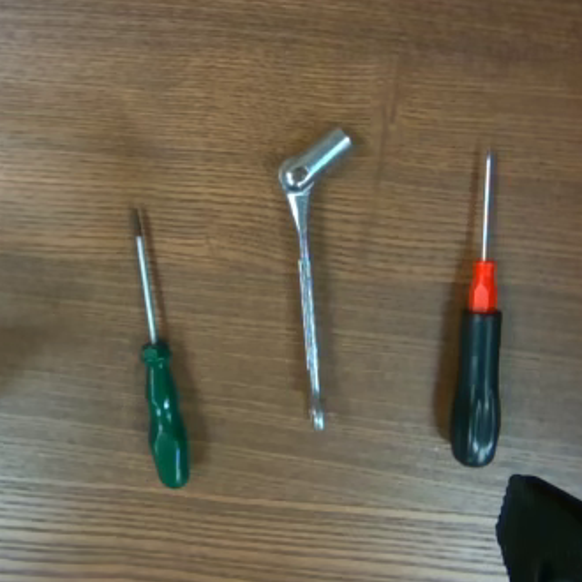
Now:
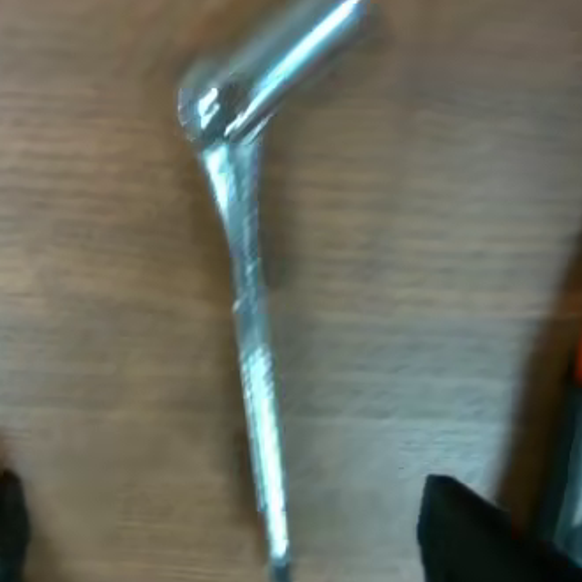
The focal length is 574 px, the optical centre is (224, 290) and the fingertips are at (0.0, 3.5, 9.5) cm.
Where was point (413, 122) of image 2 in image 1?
[380, 185]
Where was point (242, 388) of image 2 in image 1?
[301, 307]
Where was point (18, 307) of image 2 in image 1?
[199, 263]
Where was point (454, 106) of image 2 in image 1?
[397, 179]
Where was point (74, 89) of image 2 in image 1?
[235, 168]
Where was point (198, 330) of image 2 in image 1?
[281, 279]
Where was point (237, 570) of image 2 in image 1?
[294, 417]
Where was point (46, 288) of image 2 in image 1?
[213, 254]
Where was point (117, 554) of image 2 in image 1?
[230, 402]
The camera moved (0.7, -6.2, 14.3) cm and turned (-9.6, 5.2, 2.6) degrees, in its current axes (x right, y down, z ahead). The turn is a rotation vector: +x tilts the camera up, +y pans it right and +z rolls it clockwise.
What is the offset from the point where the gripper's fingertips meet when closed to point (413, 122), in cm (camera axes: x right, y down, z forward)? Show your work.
Same point in image 1: (380, 185)
Lens distortion: small
With the camera's turn undone = (380, 185) rotated by (9.6, -5.2, -2.6) degrees = (324, 79)
Disparity in x = 324 - 413 = -89 px
Pixels from centre = 324 - 224 = 100 px
Depth = (focal length * move right - pixels from centre * move ahead) / disparity = (574 * 0.7 - 100 * 14.3) / (-89) = (401.8 - 1430) / (-89) = -1028.2 / (-89) = 11.6 cm
Right of the camera = (x - centre x) * depth / focal length = (413 - 224) * 11.6 / 574 = 3.8 cm
Down from the camera = (y - centre y) * depth / focal length = (122 - 290) * 11.6 / 574 = -3.4 cm
From the fingertips = (right, down, depth) - fingertips = (3.8, -3.4, 11.6) - (0.0, 3.5, 9.5) = (3.8, -6.9, 2.1) cm
Between the fingers? no
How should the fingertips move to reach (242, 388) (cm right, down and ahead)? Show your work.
Same point in image 1: (301, 307)
Lens distortion: small
With the camera's turn undone = (301, 307) rotated by (9.6, -5.2, -2.6) degrees = (247, 208)
Disparity in y = 208 - 388 = -180 px
Pixels from centre = 208 - 290 = -82 px
Depth = (focal length * move down - pixels from centre * move ahead) / disparity = (574 * (-6.2) - (-82) * 14.3) / (-180) = (-3558.8 - (-1172.6)) / (-180) = -2386.2 / (-180) = 13.3 cm
Right of the camera = (x - centre x) * depth / focal length = (242 - 224) * 13.3 / 574 = 0.4 cm
Down from the camera = (y - centre y) * depth / focal length = (388 - 290) * 13.3 / 574 = 2.3 cm
From the fingertips = (right, down, depth) - fingertips = (0.4, 2.3, 13.3) - (0.0, 3.5, 9.5) = (0.4, -1.2, 3.8) cm
Between the fingers? no
